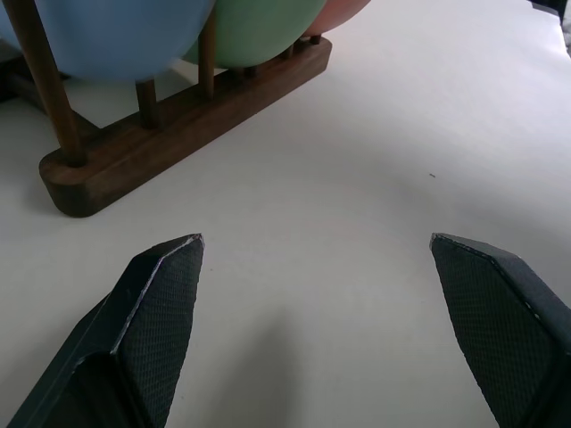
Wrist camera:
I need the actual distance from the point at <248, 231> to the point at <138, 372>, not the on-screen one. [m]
0.103 m.
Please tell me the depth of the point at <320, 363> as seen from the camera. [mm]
125 mm.
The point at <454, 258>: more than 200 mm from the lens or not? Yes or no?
No.
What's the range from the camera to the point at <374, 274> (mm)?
156 mm.
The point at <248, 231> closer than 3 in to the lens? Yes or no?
No.
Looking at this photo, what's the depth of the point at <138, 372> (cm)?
6.1 cm.
